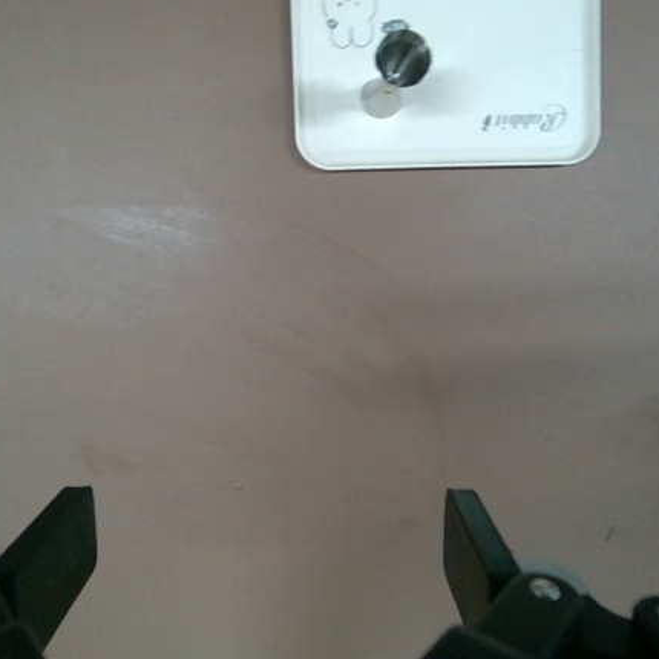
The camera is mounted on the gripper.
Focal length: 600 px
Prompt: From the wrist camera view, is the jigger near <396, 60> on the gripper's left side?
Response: no

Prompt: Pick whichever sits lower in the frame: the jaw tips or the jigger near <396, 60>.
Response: the jaw tips

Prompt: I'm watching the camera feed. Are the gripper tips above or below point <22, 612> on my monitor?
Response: above

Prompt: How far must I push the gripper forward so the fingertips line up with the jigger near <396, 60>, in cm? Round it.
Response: approx. 33 centimeters

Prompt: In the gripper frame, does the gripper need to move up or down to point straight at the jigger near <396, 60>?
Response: up

